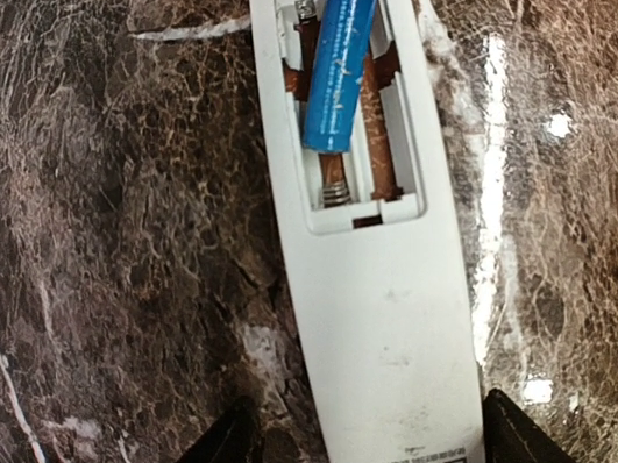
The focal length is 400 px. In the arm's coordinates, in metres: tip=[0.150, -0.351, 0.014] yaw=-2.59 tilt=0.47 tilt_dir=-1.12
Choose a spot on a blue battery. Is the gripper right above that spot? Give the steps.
Blue battery: pixel (341, 50)
Where the gripper would land: (372, 414)
Gap right in the image ~ -0.005 m
Gap up in the image ~ 0.083 m
Image right, in the arm's axes = (cos(yaw), sin(yaw)) = (cos(-2.59), sin(-2.59)) = (-0.852, -0.524)
Image up, in the arm's axes = (-sin(yaw), cos(yaw)) = (0.524, -0.852)
Move = gap right * image right + gap up * image up = -0.005 * (-0.852, -0.524) + 0.083 * (0.524, -0.852) = (0.048, -0.068) m
Target = tip + move = (0.150, -0.351) + (0.048, -0.068) = (0.198, -0.419) m
Distance to move = sqrt(0.048**2 + (-0.068)**2) = 0.083 m
Lined up (within 0.02 m)? 0.083 >= 0.02, so no
